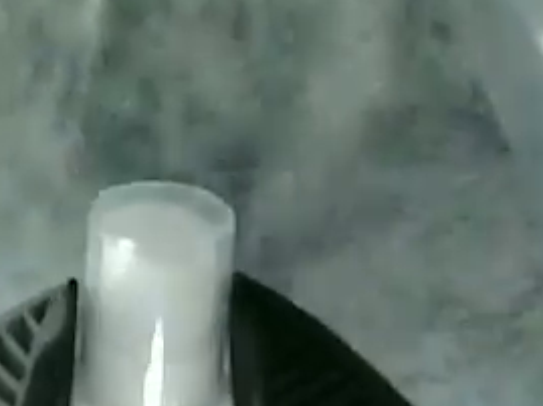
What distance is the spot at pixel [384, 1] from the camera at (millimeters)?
112 mm
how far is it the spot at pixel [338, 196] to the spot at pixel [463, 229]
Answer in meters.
0.018 m
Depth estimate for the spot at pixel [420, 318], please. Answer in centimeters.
13.2 cm
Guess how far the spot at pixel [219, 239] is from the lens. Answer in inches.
4.7 in
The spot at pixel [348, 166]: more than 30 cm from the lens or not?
no
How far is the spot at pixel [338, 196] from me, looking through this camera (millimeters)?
123 mm
